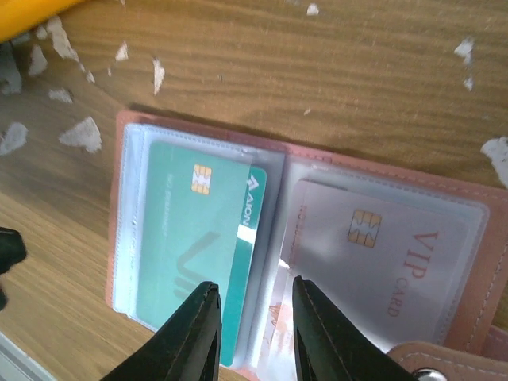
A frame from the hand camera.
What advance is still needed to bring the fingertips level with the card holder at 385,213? Roughly 1.6 centimetres ahead of the tips.
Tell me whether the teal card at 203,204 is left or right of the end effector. For the teal card at 203,204, it's left.
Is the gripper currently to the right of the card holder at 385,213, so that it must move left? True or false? false
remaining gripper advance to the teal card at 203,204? Roughly 3.6 centimetres ahead of the tips.
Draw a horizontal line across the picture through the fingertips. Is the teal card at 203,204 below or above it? The teal card at 203,204 appears above the fingertips in the picture.
